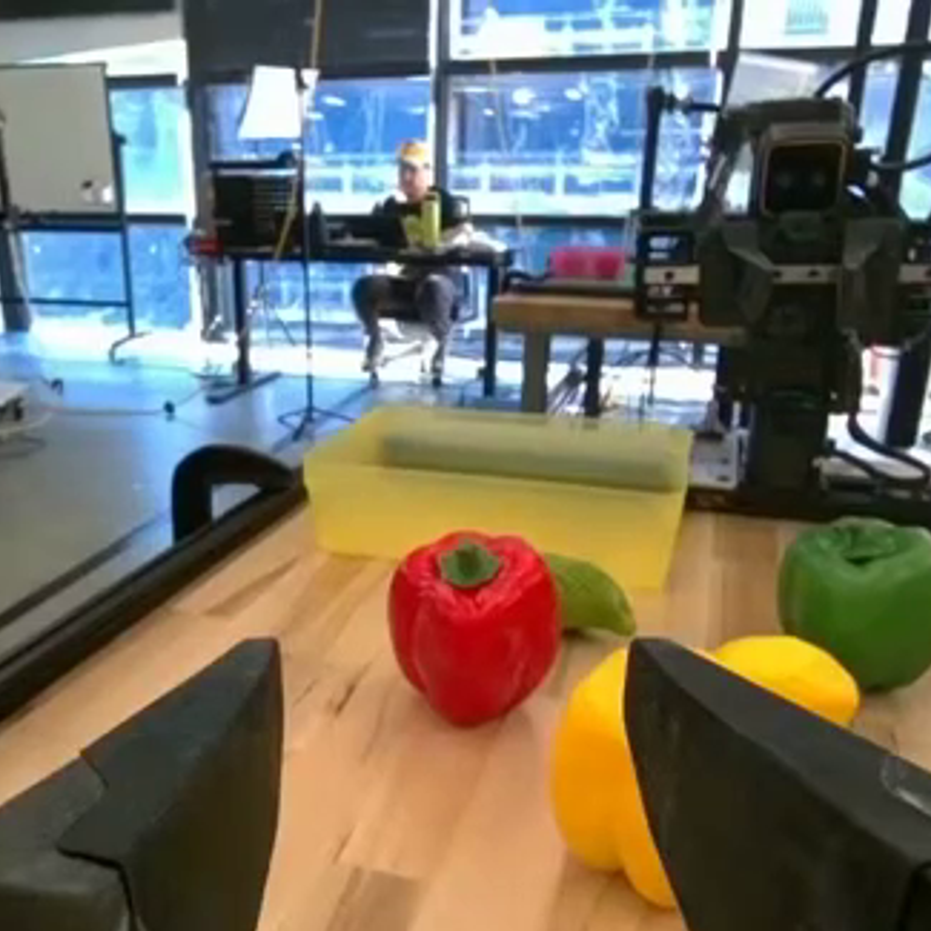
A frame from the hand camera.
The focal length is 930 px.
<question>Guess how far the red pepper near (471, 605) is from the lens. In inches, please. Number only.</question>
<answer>16.3</answer>
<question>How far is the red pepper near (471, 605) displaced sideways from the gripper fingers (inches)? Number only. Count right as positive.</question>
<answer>1.3</answer>
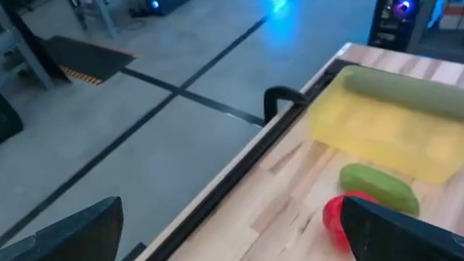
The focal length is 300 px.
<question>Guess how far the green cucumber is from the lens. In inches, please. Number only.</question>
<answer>19.0</answer>
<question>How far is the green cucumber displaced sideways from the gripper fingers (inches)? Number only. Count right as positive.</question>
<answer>9.7</answer>
